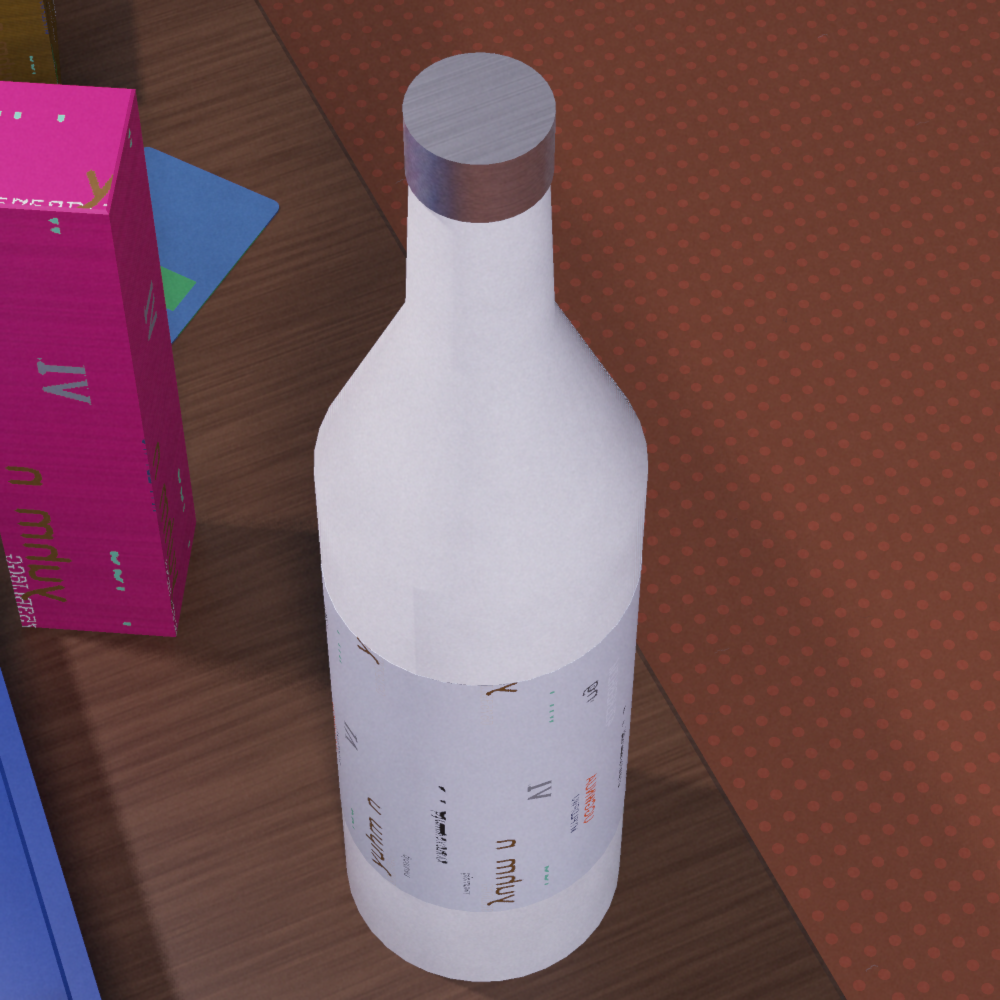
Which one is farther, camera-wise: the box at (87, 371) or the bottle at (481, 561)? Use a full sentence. Measured from the camera, the farther of the box at (87, 371) and the bottle at (481, 561) is the box.
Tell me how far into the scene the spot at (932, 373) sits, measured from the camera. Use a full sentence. From where the picture was taken, the spot at (932, 373) is about 73.5 in away.
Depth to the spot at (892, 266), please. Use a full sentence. From the look of it, the spot at (892, 266) is 75.6 in from the camera.
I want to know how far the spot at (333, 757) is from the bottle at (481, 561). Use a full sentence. In the real scene, the spot at (333, 757) and the bottle at (481, 561) are separated by 8.3 in, point to point.
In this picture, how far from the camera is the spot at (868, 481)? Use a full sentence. The estimated depth of the spot at (868, 481) from the camera is 71.5 in.
